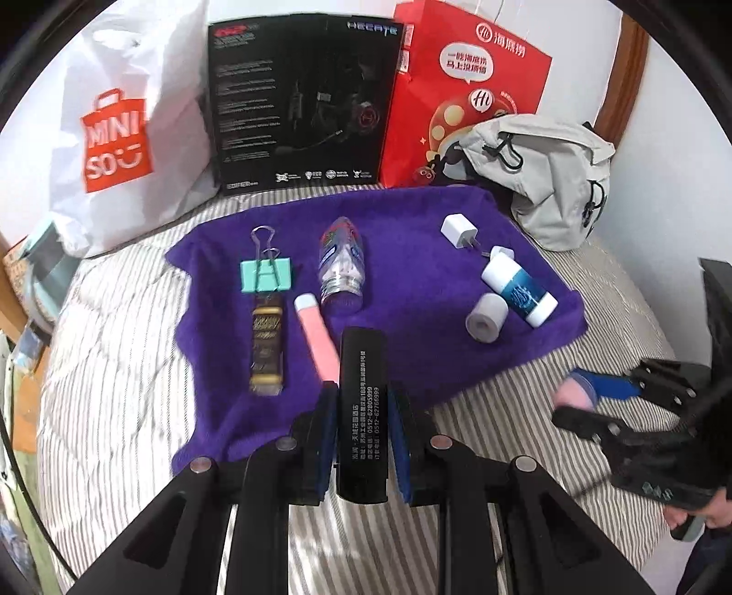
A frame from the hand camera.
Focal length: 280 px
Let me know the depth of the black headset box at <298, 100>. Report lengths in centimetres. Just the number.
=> 23.8
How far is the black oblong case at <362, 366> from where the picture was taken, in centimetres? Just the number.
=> 12.2
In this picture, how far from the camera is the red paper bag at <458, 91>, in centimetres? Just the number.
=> 24.0
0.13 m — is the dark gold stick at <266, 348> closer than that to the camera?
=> no
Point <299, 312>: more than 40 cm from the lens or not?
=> no
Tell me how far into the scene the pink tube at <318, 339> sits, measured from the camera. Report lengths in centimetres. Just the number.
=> 19.6
